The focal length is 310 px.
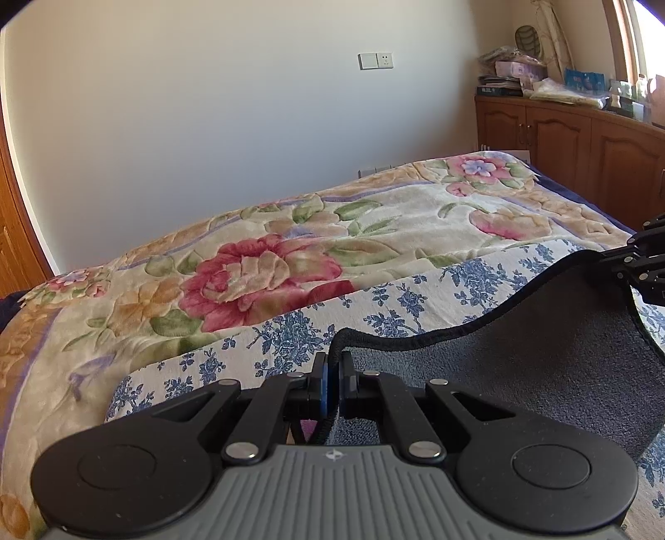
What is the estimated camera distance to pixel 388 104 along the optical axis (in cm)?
130.4

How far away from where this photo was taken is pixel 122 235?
1.253 meters

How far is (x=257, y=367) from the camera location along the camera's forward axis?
0.284m

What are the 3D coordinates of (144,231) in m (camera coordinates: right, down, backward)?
(-0.936, -0.271, -1.285)

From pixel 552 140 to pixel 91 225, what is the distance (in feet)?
7.226

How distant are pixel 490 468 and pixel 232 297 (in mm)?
426

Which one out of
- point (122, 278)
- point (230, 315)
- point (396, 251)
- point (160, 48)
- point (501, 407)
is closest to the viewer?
point (501, 407)

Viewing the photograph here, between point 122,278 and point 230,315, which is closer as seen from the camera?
point 230,315

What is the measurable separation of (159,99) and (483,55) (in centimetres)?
165.1

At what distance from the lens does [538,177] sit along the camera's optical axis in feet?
2.181

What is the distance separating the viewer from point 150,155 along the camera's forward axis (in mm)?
1122

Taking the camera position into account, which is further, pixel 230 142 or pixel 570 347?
pixel 230 142

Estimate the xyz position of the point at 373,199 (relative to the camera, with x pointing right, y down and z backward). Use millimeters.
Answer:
(80, -188, -640)

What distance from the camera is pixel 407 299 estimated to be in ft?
1.087

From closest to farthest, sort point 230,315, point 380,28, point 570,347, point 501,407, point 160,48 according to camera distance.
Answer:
point 501,407, point 570,347, point 230,315, point 160,48, point 380,28

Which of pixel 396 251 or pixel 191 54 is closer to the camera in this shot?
pixel 396 251

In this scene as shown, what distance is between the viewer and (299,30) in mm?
1021

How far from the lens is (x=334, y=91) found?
1.217m

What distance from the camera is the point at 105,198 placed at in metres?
1.135

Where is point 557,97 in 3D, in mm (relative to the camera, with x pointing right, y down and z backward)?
(932, -799, -861)

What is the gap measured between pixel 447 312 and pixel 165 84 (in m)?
1.427

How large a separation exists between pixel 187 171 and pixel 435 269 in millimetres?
1264

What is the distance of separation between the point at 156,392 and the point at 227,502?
0.947 ft
